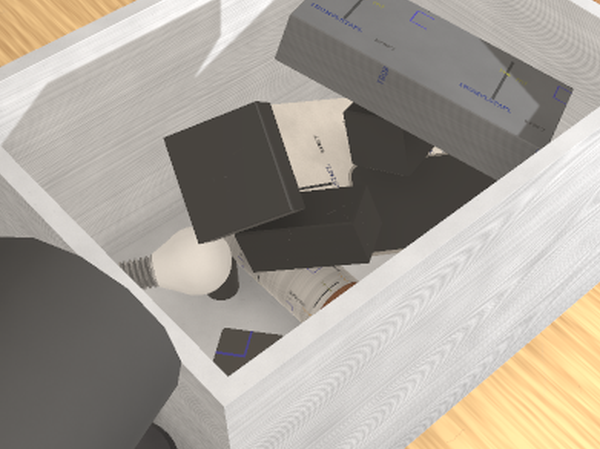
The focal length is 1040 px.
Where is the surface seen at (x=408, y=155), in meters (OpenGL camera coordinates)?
(0.078, 0.050, -0.741)

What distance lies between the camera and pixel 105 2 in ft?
3.592

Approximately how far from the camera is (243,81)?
0.850 m

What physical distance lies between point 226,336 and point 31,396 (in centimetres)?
48.8

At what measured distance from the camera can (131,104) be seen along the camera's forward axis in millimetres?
778

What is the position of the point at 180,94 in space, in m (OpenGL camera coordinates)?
(-0.092, 0.101, -0.808)

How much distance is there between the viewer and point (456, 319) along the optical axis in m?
0.670

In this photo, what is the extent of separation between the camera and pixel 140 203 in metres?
0.852

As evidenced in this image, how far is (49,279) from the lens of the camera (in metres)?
0.310

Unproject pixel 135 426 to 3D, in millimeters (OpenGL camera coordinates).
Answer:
(-50, -61, -319)

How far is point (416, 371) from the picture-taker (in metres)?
0.675

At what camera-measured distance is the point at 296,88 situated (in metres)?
0.903

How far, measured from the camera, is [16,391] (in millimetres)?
290
